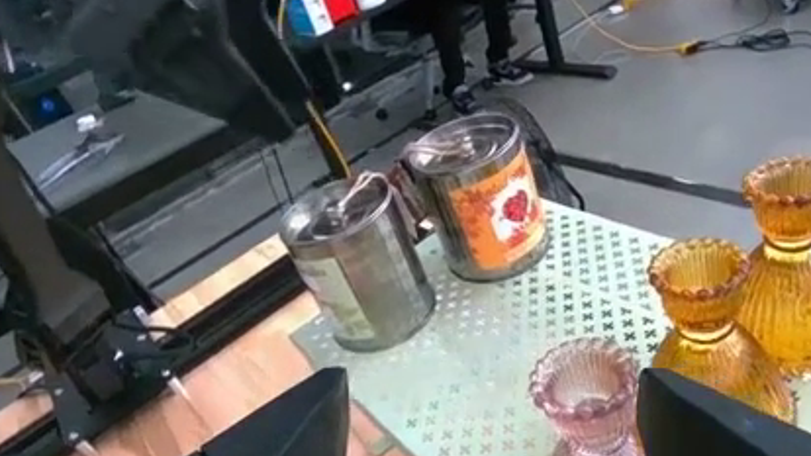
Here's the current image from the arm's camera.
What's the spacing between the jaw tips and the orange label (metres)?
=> about 0.304 m
